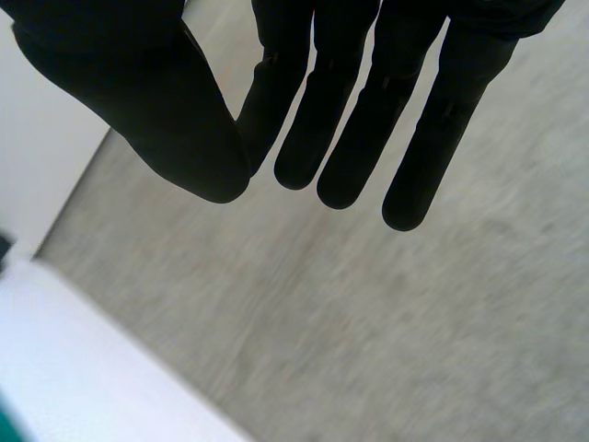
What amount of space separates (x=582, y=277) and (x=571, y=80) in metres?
0.346

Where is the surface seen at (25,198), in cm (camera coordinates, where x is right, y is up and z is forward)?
(-59.8, 4.4, 80.8)

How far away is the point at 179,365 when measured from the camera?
746mm

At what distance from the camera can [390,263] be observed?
2.197ft

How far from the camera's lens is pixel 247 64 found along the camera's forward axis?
2.748 ft

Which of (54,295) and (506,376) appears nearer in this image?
(506,376)

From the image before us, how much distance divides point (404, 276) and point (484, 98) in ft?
1.204

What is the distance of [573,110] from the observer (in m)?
0.628

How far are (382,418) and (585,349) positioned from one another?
1.113 feet

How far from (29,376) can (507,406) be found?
2.445ft

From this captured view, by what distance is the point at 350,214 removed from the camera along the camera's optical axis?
0.709 m

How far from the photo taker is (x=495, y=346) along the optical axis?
1.959ft

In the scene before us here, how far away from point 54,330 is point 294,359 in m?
0.448

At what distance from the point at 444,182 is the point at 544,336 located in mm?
300

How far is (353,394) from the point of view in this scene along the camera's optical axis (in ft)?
2.109

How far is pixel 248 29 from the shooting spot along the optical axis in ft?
2.804

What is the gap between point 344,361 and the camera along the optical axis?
0.658 meters

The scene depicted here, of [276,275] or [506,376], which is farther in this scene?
[276,275]

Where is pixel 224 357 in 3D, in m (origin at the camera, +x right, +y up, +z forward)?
(-0.134, -0.279, 0.723)

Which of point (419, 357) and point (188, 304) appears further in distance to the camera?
point (188, 304)

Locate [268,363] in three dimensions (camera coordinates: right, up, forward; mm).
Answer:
(-44, -280, 696)
